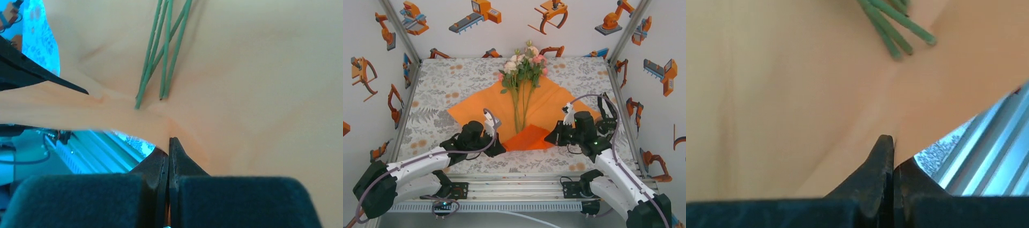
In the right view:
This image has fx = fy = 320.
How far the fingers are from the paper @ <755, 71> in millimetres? Roughly 100 mm.
